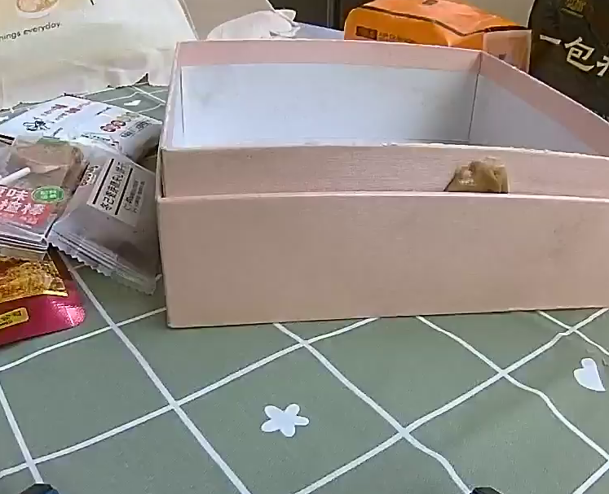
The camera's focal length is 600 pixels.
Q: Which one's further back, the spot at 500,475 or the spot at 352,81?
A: The spot at 352,81, by depth.
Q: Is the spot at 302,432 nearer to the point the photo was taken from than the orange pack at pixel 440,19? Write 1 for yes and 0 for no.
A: 1
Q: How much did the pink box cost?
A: The photo can't show what the pink box cost.
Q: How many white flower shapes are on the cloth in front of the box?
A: There is one white flower shape on the cloth in front of the box.
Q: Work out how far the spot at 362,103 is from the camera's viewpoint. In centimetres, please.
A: Roughly 37.5 cm.
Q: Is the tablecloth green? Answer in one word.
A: Yes
